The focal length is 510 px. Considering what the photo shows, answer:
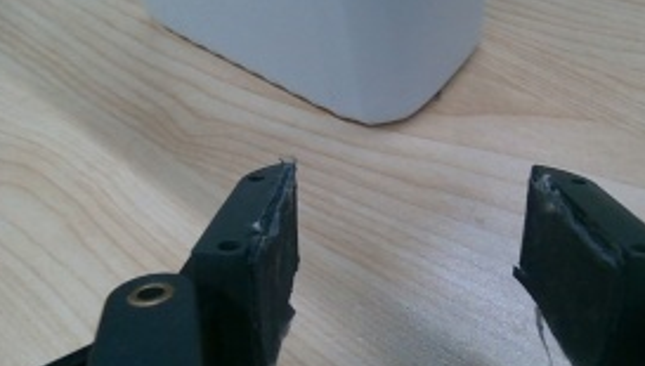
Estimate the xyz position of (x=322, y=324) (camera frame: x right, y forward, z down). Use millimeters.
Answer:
(0, 140, 39)

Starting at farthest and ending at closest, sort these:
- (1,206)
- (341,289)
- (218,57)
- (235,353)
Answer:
(218,57), (1,206), (341,289), (235,353)

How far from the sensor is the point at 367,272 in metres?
0.147

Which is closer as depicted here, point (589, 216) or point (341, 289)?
point (589, 216)

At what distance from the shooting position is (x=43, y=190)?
188mm

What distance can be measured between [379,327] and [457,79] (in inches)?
3.82

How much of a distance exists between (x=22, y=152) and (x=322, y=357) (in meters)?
0.142

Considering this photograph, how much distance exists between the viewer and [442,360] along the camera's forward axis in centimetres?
12.9

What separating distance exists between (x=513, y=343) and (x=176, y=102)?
5.83 inches

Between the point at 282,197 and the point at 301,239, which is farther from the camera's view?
the point at 301,239

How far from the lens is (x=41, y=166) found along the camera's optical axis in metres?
0.195

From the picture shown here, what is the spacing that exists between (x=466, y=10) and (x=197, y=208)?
0.109 meters

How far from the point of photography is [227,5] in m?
0.175

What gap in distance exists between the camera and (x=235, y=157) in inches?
7.14

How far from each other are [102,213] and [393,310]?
102mm

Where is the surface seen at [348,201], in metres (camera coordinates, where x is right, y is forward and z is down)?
(0.009, 0.162, 0.006)

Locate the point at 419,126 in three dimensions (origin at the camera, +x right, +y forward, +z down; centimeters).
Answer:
(3.4, 17.5, -1.9)

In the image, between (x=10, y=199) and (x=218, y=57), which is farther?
(x=218, y=57)

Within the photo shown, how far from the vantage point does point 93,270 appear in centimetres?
16.4

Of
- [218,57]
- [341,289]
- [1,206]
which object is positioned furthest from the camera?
[218,57]

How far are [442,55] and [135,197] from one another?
11.3 centimetres

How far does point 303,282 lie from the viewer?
0.488 feet

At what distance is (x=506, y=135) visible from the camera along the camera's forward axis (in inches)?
6.55
